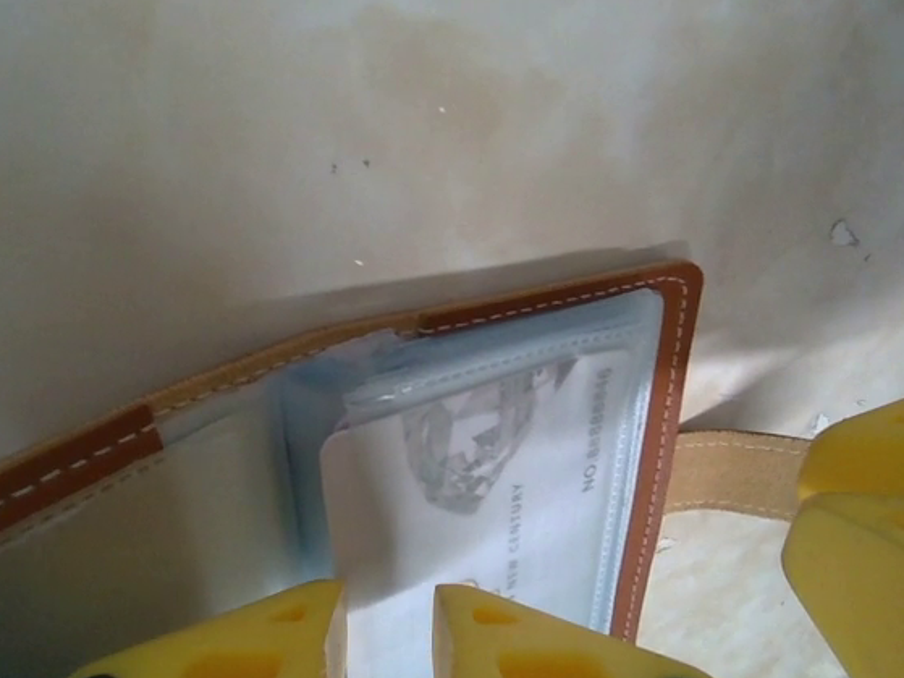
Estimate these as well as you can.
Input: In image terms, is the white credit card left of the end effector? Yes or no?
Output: No.
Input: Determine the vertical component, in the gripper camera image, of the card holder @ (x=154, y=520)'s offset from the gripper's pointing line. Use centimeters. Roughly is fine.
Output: Up by 2 cm.
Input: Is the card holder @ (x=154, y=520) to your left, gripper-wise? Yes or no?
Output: Yes.
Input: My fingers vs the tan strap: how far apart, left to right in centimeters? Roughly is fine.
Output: Right by 8 cm.
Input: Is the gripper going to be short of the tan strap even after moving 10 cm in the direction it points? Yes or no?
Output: No.
